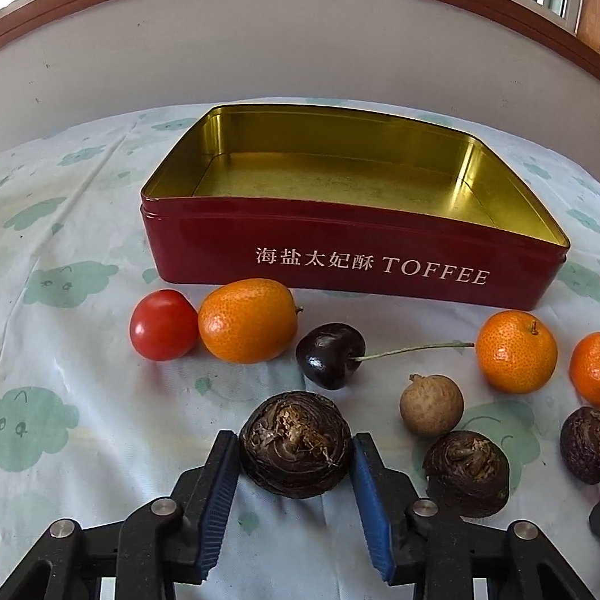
If the robot pushed the dark cherry @ (329, 355) sideways toward the longan, would it push to the left or right, as seen by the camera?

Right

Would it be wrong to deny that the dark cherry @ (329, 355) is to the right of the longan, from the camera's perspective?

No

